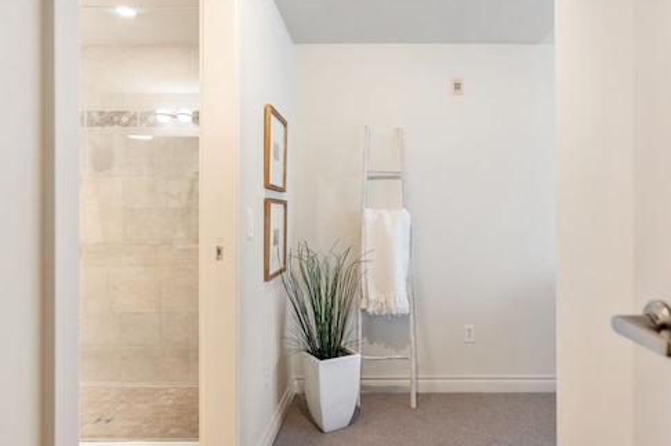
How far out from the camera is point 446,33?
279cm

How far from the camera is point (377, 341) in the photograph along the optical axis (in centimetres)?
303

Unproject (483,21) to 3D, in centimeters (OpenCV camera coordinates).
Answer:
(88, -120, 260)

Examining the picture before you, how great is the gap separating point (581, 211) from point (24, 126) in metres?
1.06

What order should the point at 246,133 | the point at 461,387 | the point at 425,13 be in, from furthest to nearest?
the point at 461,387, the point at 425,13, the point at 246,133

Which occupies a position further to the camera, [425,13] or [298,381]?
[298,381]

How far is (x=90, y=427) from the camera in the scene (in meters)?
2.37

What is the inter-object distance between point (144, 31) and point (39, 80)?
2414mm

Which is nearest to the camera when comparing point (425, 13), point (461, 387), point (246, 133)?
point (246, 133)

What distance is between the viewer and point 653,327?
0.58 meters

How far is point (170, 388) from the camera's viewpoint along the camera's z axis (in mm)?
2963

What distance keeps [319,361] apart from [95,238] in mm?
1724

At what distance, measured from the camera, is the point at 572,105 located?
40.2 inches

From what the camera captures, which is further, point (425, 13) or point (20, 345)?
point (425, 13)

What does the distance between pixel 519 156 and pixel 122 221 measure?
267 centimetres

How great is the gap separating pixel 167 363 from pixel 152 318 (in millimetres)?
313

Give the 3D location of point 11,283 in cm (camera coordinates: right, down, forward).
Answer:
(-47, 9, 71)

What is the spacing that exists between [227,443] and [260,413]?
434 millimetres

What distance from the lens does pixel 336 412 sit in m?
2.48

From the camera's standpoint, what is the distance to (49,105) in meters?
0.76

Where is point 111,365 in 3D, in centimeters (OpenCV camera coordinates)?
(-144, 92, 306)

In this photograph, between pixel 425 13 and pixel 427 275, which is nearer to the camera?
pixel 425 13

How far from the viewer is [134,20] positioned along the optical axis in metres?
2.76
